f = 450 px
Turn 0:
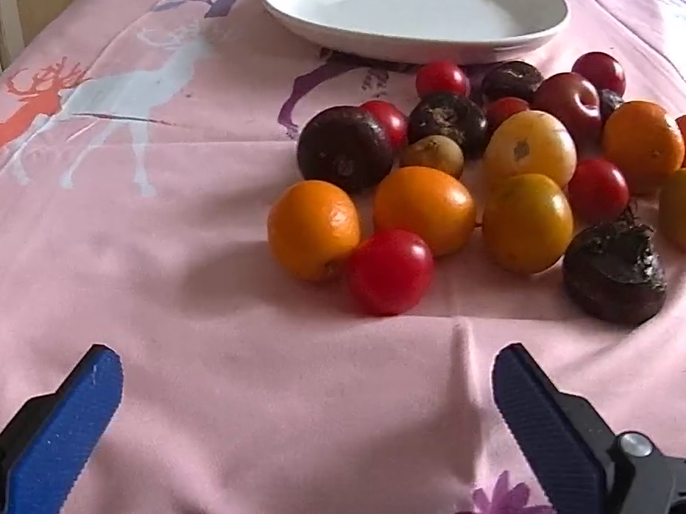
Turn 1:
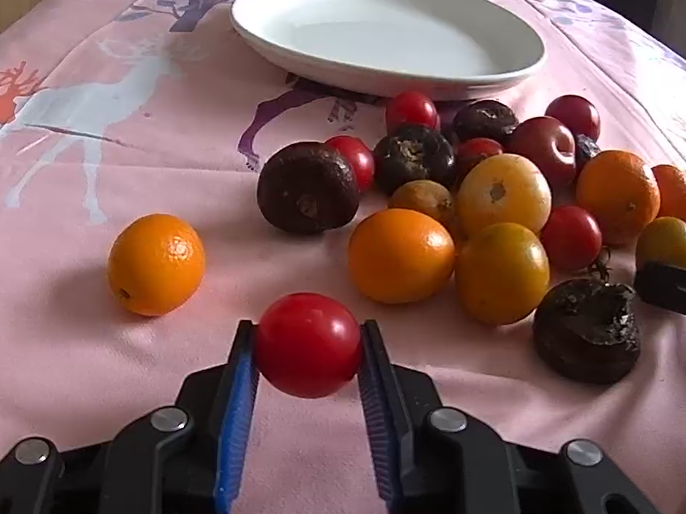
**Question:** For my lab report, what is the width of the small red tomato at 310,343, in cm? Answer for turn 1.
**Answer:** 2.5 centimetres

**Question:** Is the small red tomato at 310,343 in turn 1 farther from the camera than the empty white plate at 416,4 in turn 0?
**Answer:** no

